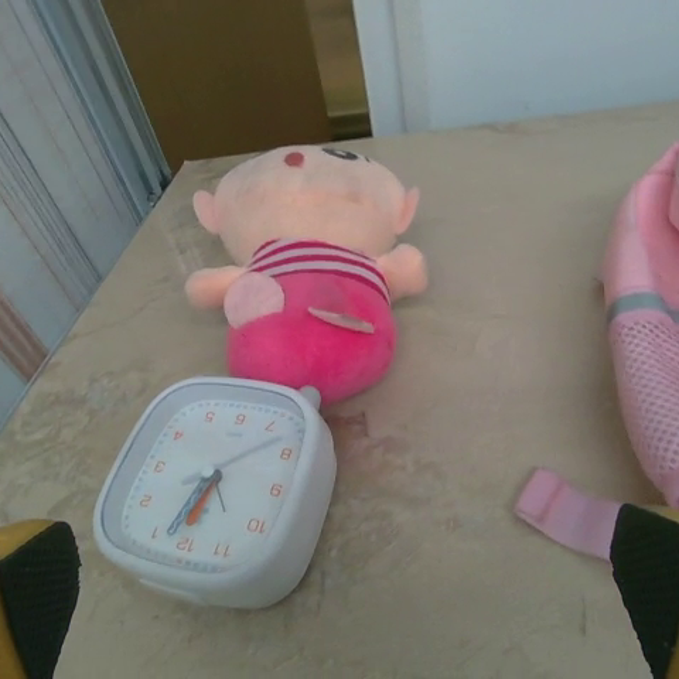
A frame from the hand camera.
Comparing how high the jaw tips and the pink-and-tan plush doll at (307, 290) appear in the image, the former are lower.
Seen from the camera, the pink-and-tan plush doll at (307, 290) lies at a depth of 267 mm.
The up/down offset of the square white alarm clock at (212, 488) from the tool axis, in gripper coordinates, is 86 mm down.
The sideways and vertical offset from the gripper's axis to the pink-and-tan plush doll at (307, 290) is 19 mm to the left and 25 mm down.
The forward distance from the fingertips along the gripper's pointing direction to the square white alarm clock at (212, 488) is 111 mm.
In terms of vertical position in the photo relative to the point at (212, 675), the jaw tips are further up.
